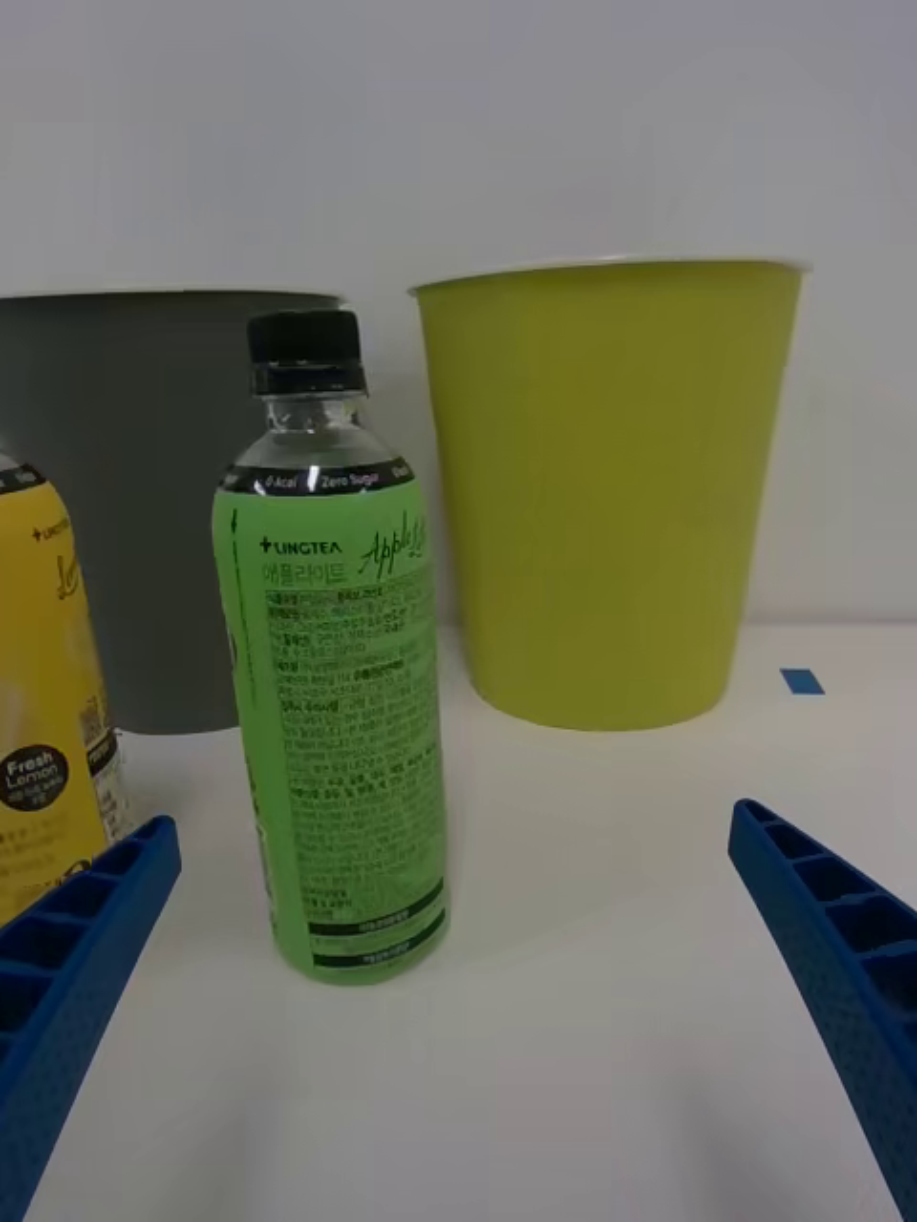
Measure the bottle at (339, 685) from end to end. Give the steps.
Real span ≈ 20.3 cm
Edge pixels: (292, 311), (376, 980)
Span in the image = √((376 - 292)² + (980 - 311)²) = 674 px
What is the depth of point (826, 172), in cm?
43.3
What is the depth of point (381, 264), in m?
0.486
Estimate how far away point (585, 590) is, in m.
0.371
